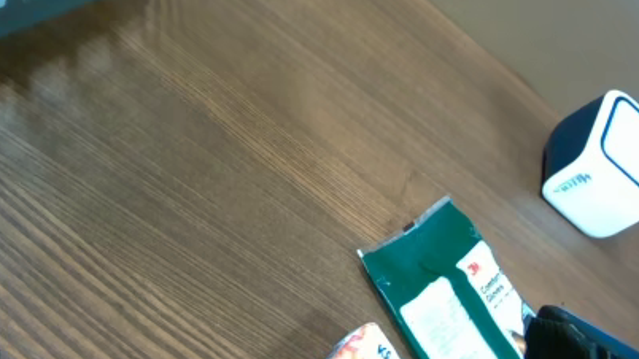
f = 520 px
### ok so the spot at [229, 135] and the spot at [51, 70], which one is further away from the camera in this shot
Looks like the spot at [229, 135].

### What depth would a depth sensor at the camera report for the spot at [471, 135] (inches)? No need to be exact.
Around 21 inches.

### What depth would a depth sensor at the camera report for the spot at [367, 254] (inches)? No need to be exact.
Roughly 14 inches.

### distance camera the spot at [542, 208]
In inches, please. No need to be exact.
The camera is 21 inches from the spot at [542, 208].

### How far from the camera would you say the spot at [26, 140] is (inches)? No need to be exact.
That's 10 inches.

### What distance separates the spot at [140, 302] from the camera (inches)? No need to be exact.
The depth is 10 inches.

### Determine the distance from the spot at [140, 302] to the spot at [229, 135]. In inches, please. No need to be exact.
Approximately 5 inches.

